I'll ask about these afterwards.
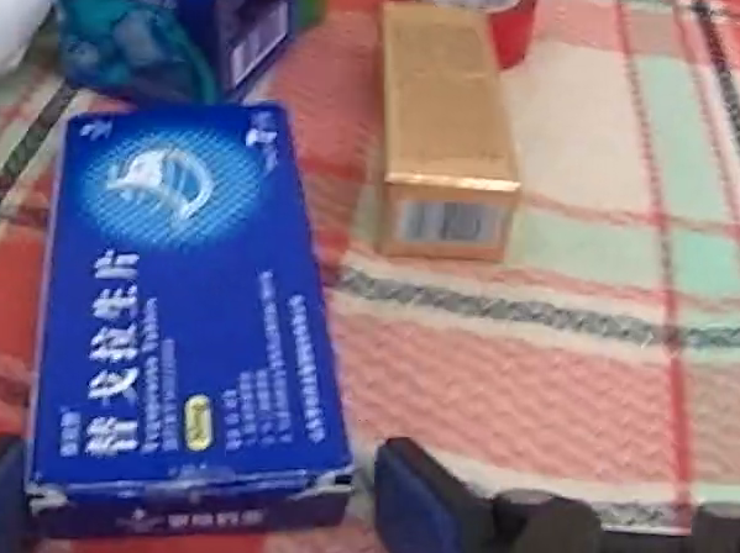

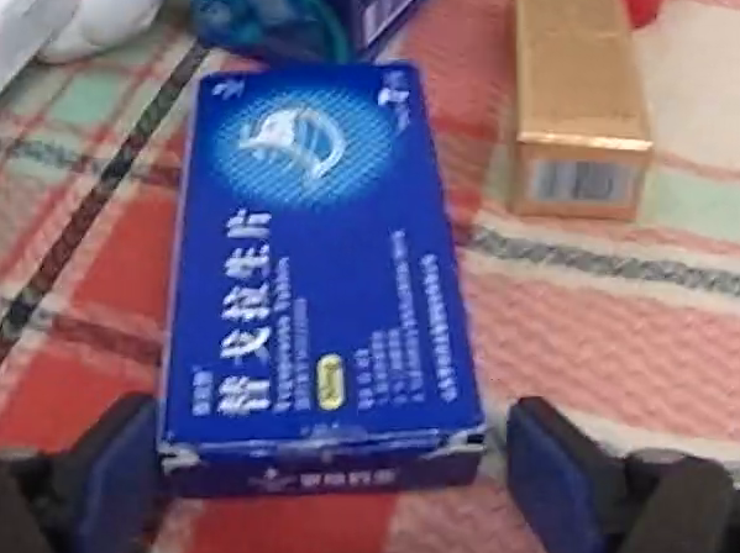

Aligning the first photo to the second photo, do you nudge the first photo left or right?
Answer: right
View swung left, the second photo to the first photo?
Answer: no
